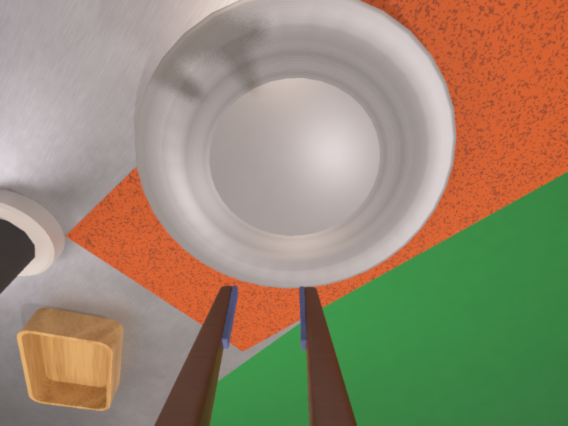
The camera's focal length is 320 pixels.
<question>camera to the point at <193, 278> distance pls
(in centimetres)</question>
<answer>35.5</answer>
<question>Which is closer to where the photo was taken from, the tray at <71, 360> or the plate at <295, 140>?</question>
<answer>plate</answer>
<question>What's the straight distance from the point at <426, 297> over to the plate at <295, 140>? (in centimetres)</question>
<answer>151.9</answer>
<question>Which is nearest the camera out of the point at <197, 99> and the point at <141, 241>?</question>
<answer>point at <197, 99></answer>
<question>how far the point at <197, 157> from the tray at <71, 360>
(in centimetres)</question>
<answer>35.9</answer>
